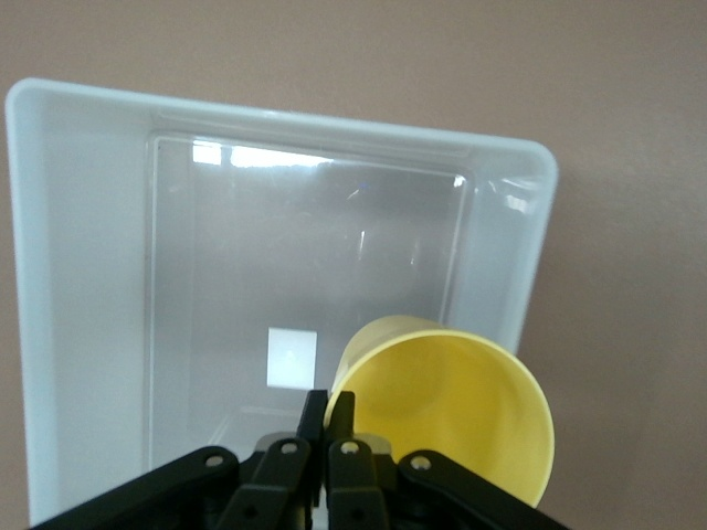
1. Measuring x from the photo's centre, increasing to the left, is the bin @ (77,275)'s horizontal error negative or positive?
positive
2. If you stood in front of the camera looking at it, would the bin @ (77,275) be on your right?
yes
